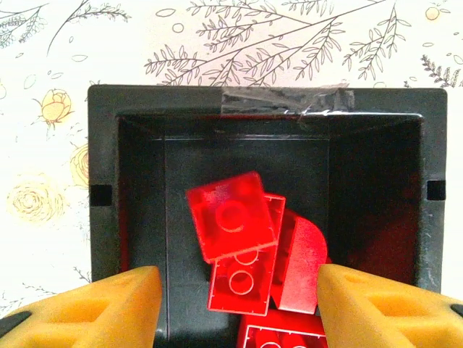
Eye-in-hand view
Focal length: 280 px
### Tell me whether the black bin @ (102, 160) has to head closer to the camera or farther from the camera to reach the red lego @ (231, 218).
Farther.

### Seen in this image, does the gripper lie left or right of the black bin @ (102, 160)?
Right.

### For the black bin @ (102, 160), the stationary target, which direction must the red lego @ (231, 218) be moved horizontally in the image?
Left.

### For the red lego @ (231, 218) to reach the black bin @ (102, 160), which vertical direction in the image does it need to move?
Up.

